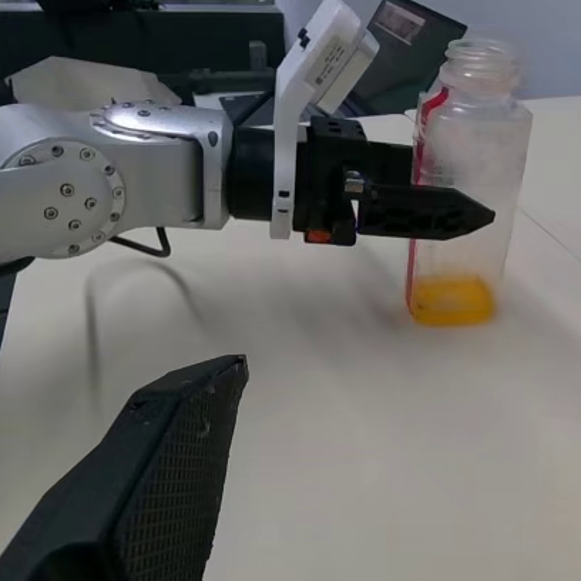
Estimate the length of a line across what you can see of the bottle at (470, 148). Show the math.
Real size ≈ 16.3 cm
Edges: (447, 325), (485, 40)
Size in the image = sqrt((485 - 447)^2 + (325 - 40)^2) = 288 px
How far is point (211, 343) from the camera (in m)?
0.325
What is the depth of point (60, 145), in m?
0.248
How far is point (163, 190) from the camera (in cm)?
29.0
